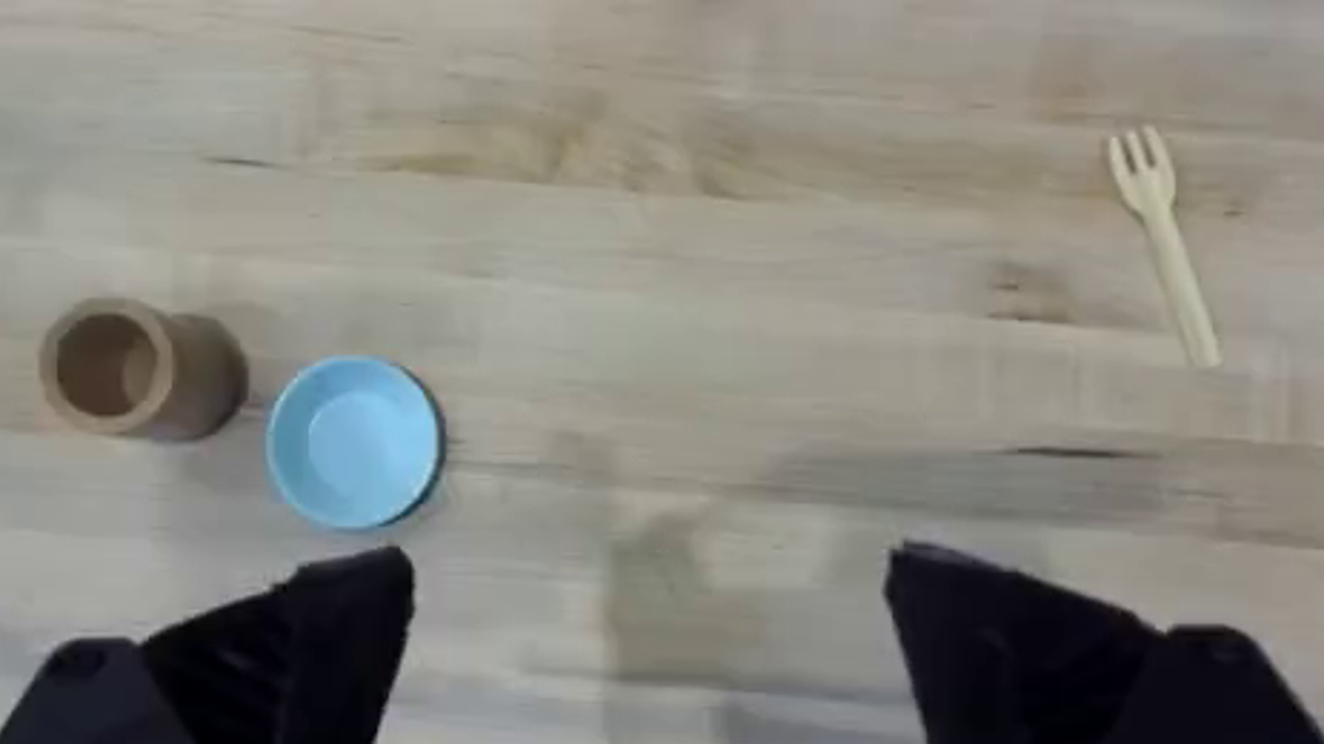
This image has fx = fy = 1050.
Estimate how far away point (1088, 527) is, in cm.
47.4
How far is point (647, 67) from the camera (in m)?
0.48
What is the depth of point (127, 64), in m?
0.49
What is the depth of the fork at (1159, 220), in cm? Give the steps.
Actual span: about 11.2 cm
Opposite edges: (1130, 133), (1208, 366)
Span in the image = sqrt((1208 - 1130)^2 + (366 - 133)^2) = 246 px
Depth = focal length * actual span / span in the image = 1050 * 11.2 / 246 = 47.8 cm
